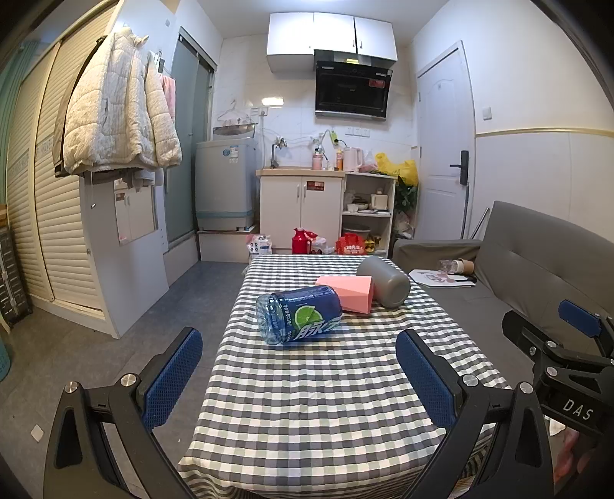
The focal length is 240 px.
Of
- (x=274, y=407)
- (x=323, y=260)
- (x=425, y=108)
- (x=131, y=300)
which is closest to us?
(x=274, y=407)

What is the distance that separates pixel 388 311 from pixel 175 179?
178.4 centimetres

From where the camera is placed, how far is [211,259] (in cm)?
208.9

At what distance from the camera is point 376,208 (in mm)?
2108

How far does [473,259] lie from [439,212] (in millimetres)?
766

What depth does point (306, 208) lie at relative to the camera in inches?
78.47

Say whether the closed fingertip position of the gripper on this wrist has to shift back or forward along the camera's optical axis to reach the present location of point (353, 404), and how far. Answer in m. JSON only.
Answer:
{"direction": "forward", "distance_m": 0.092}

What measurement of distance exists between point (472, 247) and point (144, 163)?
5.696ft

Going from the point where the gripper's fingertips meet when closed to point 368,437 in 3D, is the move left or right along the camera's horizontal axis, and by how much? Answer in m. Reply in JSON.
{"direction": "right", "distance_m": 0.070}

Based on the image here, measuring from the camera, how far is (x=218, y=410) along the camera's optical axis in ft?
0.678

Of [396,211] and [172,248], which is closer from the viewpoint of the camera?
[172,248]

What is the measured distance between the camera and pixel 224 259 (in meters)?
2.080

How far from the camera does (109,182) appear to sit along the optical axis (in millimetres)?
837

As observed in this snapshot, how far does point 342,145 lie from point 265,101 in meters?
0.931

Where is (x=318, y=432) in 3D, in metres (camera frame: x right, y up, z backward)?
(0.020, -0.167, -0.189)

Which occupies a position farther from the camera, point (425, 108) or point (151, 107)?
point (425, 108)

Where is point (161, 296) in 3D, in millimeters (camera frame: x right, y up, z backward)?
(-935, -233, -1418)

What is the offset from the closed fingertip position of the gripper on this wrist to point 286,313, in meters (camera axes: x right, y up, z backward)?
(-0.014, -0.030, -0.167)

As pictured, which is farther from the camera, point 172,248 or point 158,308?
point 172,248

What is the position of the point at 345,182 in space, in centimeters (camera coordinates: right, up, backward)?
(40.5, 69.1, -192.6)

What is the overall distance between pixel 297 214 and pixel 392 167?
3.429ft

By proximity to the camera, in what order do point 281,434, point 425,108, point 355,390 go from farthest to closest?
point 425,108
point 355,390
point 281,434

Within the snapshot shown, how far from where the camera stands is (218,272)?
1868mm

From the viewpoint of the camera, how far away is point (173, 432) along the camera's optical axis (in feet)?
1.817

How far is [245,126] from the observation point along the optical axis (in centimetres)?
204.1

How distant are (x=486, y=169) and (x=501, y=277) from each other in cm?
71.6

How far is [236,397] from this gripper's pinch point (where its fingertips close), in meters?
0.166
